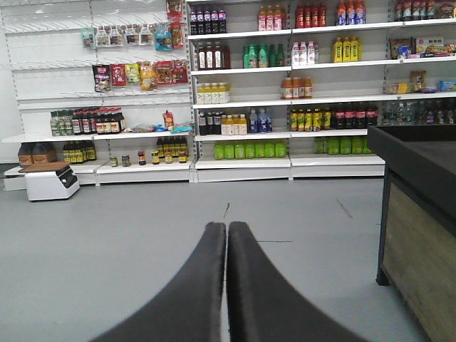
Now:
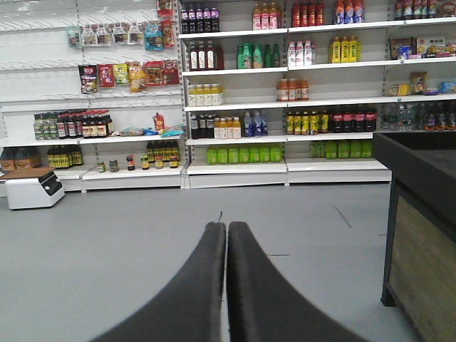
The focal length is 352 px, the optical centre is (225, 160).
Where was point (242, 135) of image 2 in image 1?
[248, 132]
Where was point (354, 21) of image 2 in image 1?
[355, 22]
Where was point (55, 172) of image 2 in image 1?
[71, 166]
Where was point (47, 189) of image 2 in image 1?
[64, 182]
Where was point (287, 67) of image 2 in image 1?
[291, 66]
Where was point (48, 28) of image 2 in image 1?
[63, 29]
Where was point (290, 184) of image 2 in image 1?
[294, 179]
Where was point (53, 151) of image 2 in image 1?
[68, 146]
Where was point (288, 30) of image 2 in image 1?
[292, 31]
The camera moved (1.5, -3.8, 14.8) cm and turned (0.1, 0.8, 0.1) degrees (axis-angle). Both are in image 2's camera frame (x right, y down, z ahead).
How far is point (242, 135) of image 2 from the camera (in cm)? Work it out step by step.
Match in image 1: (248, 132)
Lens distortion: small
With the camera's turn undone = (248, 132) rotated by (-0.1, -0.8, -0.1) degrees = (243, 133)
Disparity in y = 133 - 135 = -2 px, too small to triangulate
Depth by eye ≈ 315.5 cm
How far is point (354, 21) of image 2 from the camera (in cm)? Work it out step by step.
Match in image 1: (355, 22)
Lens distortion: small
With the camera's turn undone = (355, 22) rotated by (-0.1, -0.8, -0.1) degrees = (349, 23)
Disparity in x = 349 - 354 = -5 px, too small to triangulate
Depth by eye ≈ 281.9 cm
